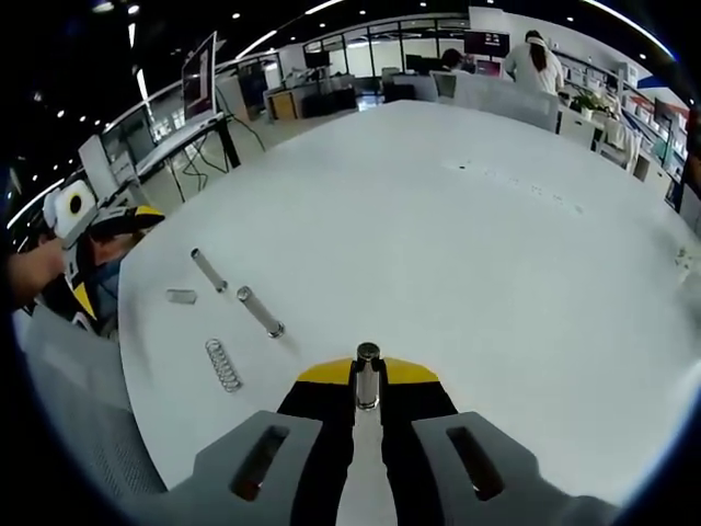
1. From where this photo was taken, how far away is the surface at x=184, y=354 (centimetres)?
17.2cm
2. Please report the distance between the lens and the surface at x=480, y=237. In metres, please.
0.231m
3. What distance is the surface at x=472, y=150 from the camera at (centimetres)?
40.1cm
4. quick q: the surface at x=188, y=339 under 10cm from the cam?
no
